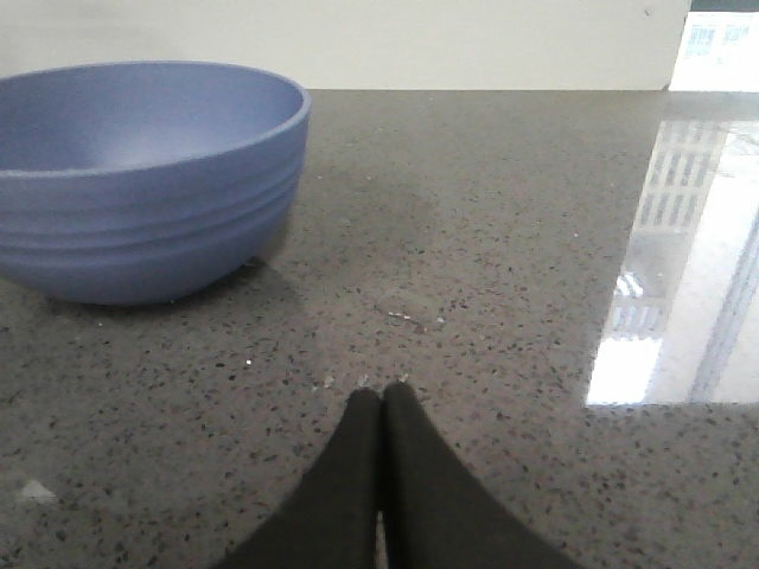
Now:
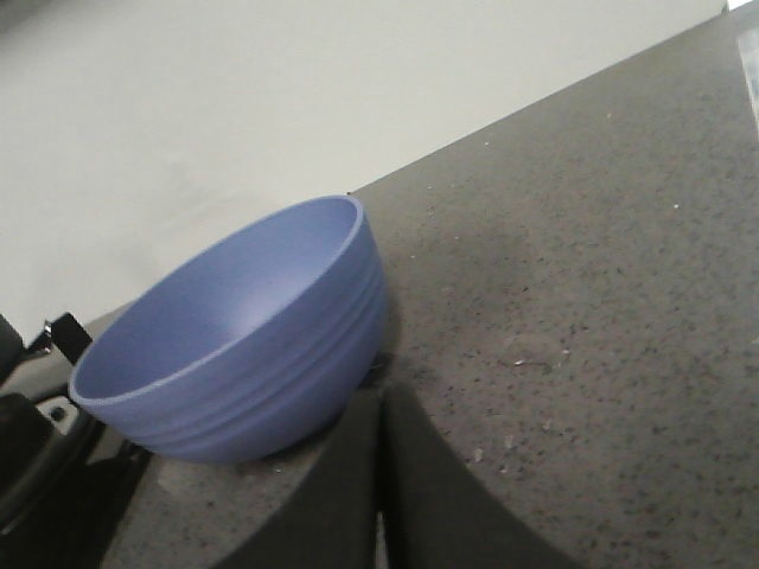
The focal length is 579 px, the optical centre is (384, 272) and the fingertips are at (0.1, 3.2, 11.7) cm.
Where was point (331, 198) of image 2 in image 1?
[274, 77]
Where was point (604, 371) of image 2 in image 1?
[470, 350]
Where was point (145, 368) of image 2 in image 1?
out of view
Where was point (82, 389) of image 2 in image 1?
out of view
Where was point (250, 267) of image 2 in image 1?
[149, 105]
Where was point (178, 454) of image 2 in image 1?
[0, 262]
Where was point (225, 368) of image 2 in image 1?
[104, 191]
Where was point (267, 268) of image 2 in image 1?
[168, 116]
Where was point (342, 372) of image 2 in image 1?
[220, 253]
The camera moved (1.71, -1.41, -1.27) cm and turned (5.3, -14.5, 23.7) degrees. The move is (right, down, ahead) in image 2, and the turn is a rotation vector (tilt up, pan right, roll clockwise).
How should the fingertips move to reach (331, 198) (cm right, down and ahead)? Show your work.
In image 1: (274, 77)
Lens distortion: small
Corrected for the turn = (274, 77) rotated by (-5.3, 14.5, -23.7) degrees = (364, 167)
Disparity in x = 364 - 331 = 33 px
Pixels from centre = 364 - 384 = -20 px
Depth = (focal length × move right - pixels from centre × move ahead) / disparity = (579 × 1.71 - (-20) × (-1.27)) / 33 = (990.09 - 25.4) / 33 = 964.69 / 33 = 29.2 cm
Right of the camera = (x - centre x) × depth / focal length = (331 - 384) × 29.2 / 579 = -2.7 cm
Down from the camera = (y - centre y) × depth / focal length = (198 - 272) × 29.2 / 579 = -3.7 cm
Offset = (right, down, depth) - fingertips = (-2.7, -3.7, 29.2) - (0.1, 3.2, 11.7) = (-2.8, -6.9, 17.5) cm
Between the fingers? no
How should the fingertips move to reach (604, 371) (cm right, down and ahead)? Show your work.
In image 1: (470, 350)
Lens distortion: small
Corrected for the turn = (470, 350) rotated by (-5.3, 14.5, -23.7) degrees = (666, 335)
Disparity in x = 666 - 604 = 62 px
Pixels from centre = 666 - 384 = 282 px
Depth = (focal length × move right - pixels from centre × move ahead) / disparity = (579 × 1.71 - 282 × (-1.27)) / 62 = (990.09 - (-358.14)) / 62 = 1348.23 / 62 = 21.7 cm
Right of the camera = (x - centre x) × depth / focal length = (604 - 384) × 21.7 / 579 = 8.2 cm
Down from the camera = (y - centre y) × depth / focal length = (371 - 272) × 21.7 / 579 = 3.7 cm
Offset = (right, down, depth) - fingertips = (8.2, 3.7, 21.7) - (0.1, 3.2, 11.7) = (8.1, 0.5, 10.0) cm
Between the fingers? no
